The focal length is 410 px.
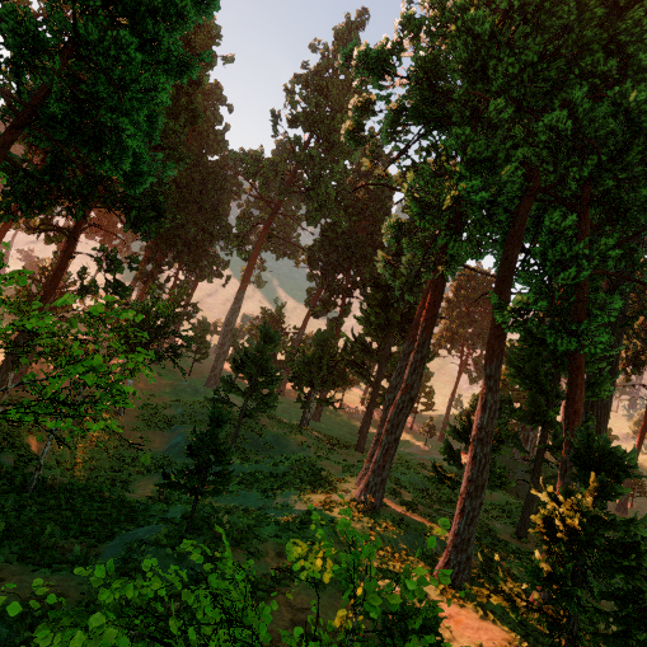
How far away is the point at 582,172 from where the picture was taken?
13013 millimetres

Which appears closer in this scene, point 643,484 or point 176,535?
point 176,535

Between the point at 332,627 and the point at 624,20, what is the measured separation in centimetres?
1825

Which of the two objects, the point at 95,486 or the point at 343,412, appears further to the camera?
the point at 343,412

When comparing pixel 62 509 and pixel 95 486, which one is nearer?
pixel 62 509

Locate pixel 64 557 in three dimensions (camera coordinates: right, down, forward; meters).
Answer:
(-6.73, 6.03, 10.18)

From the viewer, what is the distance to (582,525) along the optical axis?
29.1ft

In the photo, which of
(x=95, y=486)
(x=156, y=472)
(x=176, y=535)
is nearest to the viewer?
(x=176, y=535)

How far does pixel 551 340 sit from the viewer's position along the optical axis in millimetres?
13217

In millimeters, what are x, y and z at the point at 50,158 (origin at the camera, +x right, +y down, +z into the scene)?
(-13288, -8012, 18530)

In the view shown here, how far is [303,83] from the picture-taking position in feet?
134

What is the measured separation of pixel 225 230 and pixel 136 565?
43017mm

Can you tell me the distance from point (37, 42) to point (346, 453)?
93.9 feet

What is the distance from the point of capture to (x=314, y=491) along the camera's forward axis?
64.5 feet

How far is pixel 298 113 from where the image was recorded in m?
41.6

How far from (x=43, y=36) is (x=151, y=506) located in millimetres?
18737

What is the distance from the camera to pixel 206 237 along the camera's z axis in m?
45.5

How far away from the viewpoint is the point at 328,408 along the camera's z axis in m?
56.2

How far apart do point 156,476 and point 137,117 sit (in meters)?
18.4

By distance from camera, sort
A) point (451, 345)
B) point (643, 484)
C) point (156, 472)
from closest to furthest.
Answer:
point (156, 472)
point (643, 484)
point (451, 345)

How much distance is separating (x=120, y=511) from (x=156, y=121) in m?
15.6

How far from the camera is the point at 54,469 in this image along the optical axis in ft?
69.8

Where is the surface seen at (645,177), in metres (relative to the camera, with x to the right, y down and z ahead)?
(9.85, -4.54, 13.25)
